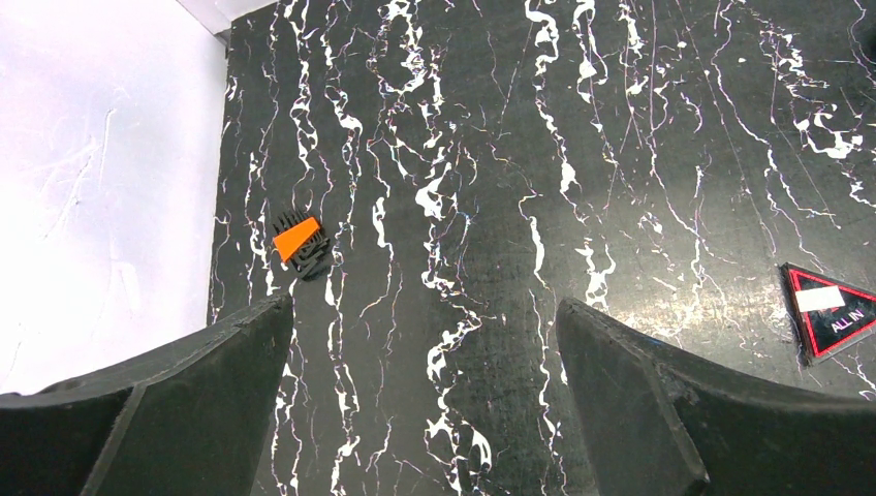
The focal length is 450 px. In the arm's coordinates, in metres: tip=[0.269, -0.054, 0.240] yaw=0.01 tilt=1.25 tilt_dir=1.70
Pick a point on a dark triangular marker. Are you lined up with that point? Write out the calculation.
Dark triangular marker: pixel (835, 307)
Spot straight below the gripper: (517, 370)
Error right in the picture ≈ 0.211 m
Error up in the picture ≈ 0.032 m
Picture right, in the arm's axes = (cos(yaw), sin(yaw)) = (cos(0.01), sin(0.01)) = (1.000, 0.010)
Picture up, in the arm's axes = (-sin(yaw), cos(yaw)) = (-0.010, 1.000)
Move = error right × picture right + error up × picture up = 0.211 × (1.000, 0.010) + 0.032 × (-0.010, 1.000) = (0.211, 0.034) m
Goal = tip + move = (0.269, -0.054) + (0.211, 0.034) = (0.480, -0.020) m
Distance to move = √(0.211² + 0.034²) = 0.214 m
Lined up (within 0.02 m)? 0.214 ≥ 0.02, so no
